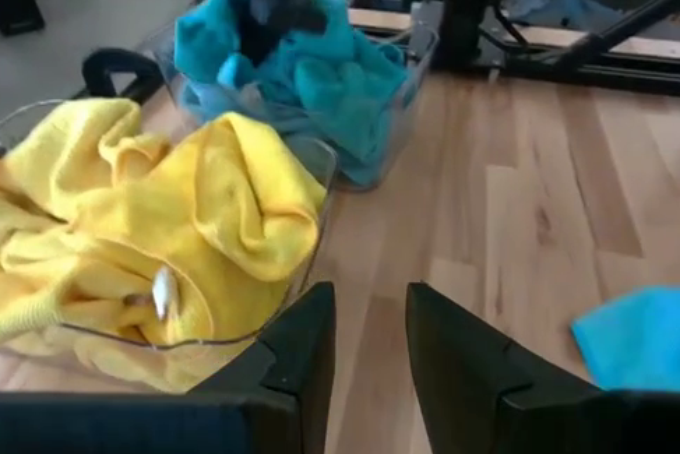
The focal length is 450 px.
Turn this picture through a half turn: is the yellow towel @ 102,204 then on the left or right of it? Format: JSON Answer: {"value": "right"}
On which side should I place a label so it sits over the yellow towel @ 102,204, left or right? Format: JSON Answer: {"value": "left"}
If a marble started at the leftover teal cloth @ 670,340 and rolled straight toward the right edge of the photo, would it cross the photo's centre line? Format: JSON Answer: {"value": "no"}
